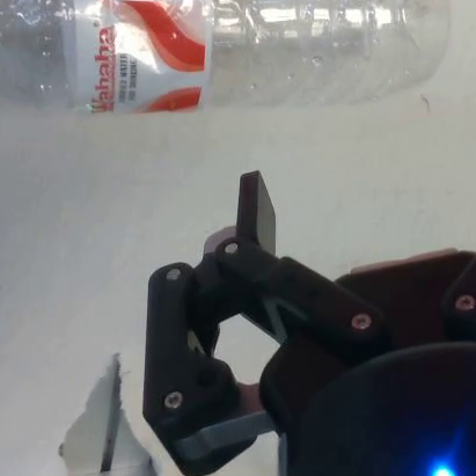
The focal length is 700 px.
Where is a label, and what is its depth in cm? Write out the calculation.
Position in the image: (145, 48)
Edge pixels: (64, 38), (211, 38)
Size in pixels = 211 - 64 = 147 px
Physical size ≈ 5.1 cm
Depth = focal length * physical size / size in pixels = 700 * 5.1 / 147 = 24.3 cm
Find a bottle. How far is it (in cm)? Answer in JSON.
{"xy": [309, 35], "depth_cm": 27.5}
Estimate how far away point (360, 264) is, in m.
0.497
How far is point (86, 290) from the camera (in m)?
0.424
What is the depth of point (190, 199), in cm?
39.8
